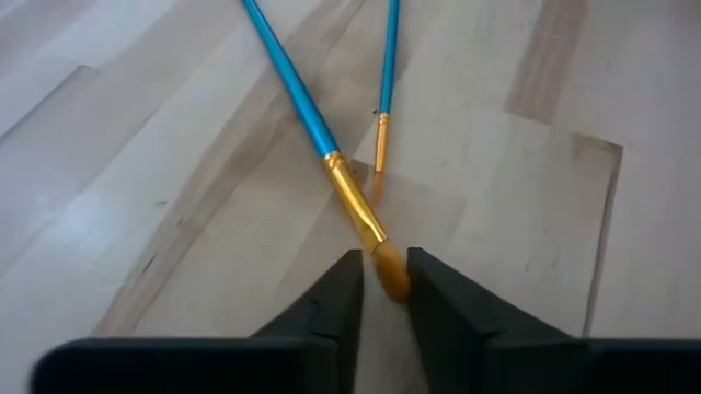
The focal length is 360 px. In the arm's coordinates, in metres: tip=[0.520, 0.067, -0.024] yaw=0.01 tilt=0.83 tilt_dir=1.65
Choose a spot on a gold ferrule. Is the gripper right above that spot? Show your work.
Gold ferrule: at (370, 231)
Where the gripper would land: (386, 262)
Offset right in the image ≈ -0.004 m
Offset up in the image ≈ 0.003 m
Image right, in the arm's axes = (cos(yaw), sin(yaw)) = (cos(0.01), sin(0.01)) = (1.000, 0.010)
Image up, in the arm's axes = (-sin(yaw), cos(yaw)) = (-0.010, 1.000)
Move = offset right × image right + offset up × image up = -0.004 × (1.000, 0.010) + 0.003 × (-0.010, 1.000) = (-0.004, 0.003) m
New position = tip + move = (0.520, 0.067) + (-0.004, 0.003) = (0.516, 0.070) m
Distance to move = √((-0.004)² + 0.003²) = 0.005 m
Lined up (within 0.02 m)? 0.005 < 0.02, so yes
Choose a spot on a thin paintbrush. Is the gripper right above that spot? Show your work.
Thin paintbrush: at (390, 268)
Where the gripper would land: (386, 262)
Offset right in the image ≈ 0.000 m
Offset up in the image ≈ -0.008 m
Image right, in the arm's axes = (cos(yaw), sin(yaw)) = (cos(0.01), sin(0.01)) = (1.000, 0.010)
Image up, in the arm's axes = (-sin(yaw), cos(yaw)) = (-0.010, 1.000)
Move = offset right × image right + offset up × image up = 0.000 × (1.000, 0.010) + (-0.008) × (-0.010, 1.000) = (0.000, -0.008) m
New position = tip + move = (0.520, 0.067) + (0.000, -0.008) = (0.520, 0.059) m
Distance to move = √(0.000² + (-0.008)²) = 0.008 m
Lined up (within 0.02 m)? 0.008 < 0.02, so yes
